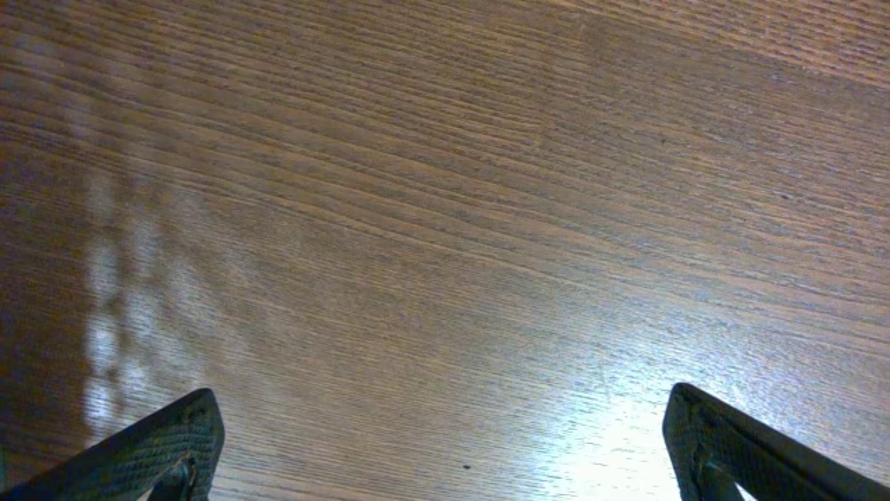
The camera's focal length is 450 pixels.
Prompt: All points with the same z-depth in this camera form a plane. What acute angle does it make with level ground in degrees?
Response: around 17°

